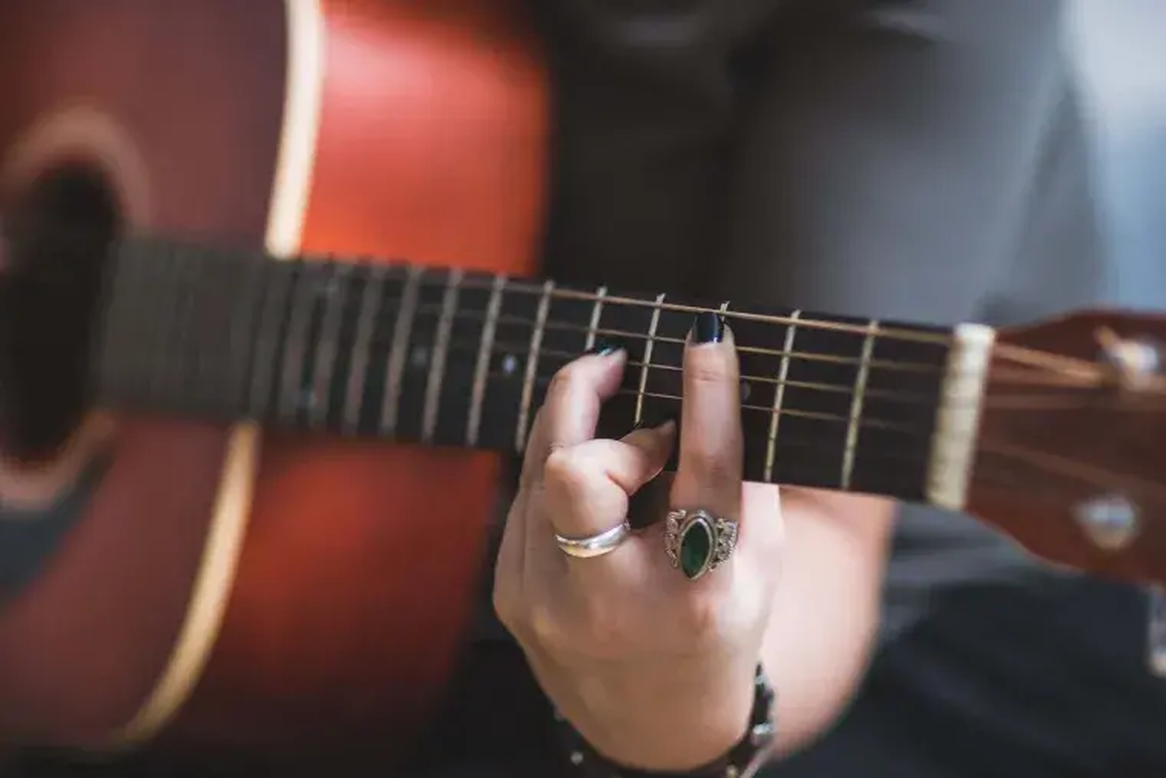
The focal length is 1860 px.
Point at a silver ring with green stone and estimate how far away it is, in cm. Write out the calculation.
Position in the image: (698, 540)
Endpoints: (665, 537), (735, 545)
Size in pixels = sqrt((735 - 665)**2 + (545 - 537)**2) = 70 px
Actual size ~ 1.8 cm
Distance = focal length * actual size / size in pixels = 1860 * 1.8 / 70 = 47.8 cm
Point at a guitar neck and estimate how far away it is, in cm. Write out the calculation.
Position in the image: (517, 352)
Endpoints: (106, 321), (971, 407)
Size in pixels = sqrt((971 - 106)**2 + (407 - 321)**2) = 869 px
Actual size ~ 25.2 cm
Distance = focal length * actual size / size in pixels = 1860 * 25.2 / 869 = 53.9 cm
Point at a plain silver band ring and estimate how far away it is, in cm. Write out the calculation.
Position in the image: (594, 542)
Endpoints: (560, 550), (631, 533)
Size in pixels = sqrt((631 - 560)**2 + (550 - 533)**2) = 73 px
Actual size ~ 1.8 cm
Distance = focal length * actual size / size in pixels = 1860 * 1.8 / 73 = 45.9 cm
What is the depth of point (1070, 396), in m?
0.441
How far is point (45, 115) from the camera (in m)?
0.779
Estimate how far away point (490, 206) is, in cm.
67.2
